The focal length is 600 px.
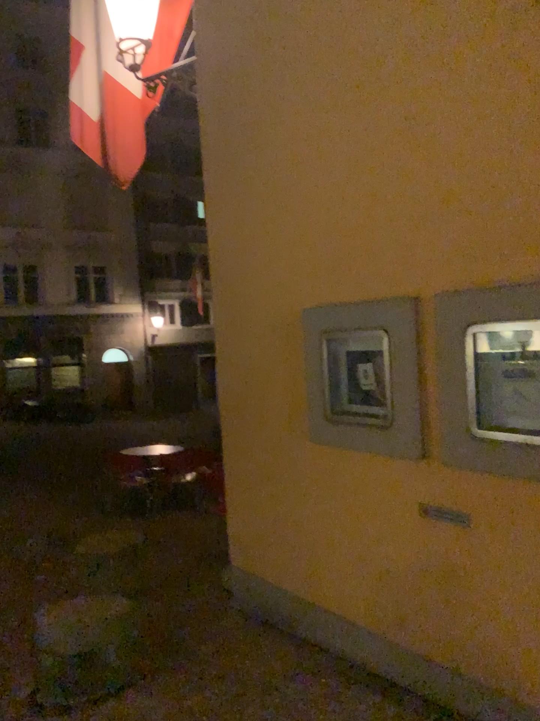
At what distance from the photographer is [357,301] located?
2.85 meters

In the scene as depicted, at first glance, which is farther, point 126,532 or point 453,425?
point 126,532

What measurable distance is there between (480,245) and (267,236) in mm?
1374

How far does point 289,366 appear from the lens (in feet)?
10.8

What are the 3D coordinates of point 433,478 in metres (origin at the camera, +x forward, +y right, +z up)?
(2.56, 0.70, -0.54)

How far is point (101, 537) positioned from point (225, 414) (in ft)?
5.13

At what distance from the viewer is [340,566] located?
308cm

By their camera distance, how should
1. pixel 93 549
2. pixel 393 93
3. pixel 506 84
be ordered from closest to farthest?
1. pixel 506 84
2. pixel 393 93
3. pixel 93 549

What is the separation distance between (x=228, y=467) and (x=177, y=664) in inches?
45.8

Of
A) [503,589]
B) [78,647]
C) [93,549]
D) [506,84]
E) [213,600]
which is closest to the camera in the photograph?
[506,84]

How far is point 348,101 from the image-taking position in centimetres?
282

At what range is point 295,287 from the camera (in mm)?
3219

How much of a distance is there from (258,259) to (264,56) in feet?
3.61

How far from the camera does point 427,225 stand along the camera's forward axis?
2512 millimetres

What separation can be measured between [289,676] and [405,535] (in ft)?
3.07

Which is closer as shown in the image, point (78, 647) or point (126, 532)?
point (78, 647)

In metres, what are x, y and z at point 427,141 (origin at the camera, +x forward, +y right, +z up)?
(2.48, 0.66, 0.88)

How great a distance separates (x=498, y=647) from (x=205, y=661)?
1.53 m

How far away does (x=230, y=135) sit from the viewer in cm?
358

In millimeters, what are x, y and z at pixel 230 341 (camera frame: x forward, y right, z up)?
(3719, -236, 73)

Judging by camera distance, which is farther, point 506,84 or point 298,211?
point 298,211

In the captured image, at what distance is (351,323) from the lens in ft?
9.35

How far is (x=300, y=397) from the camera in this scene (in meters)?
3.24
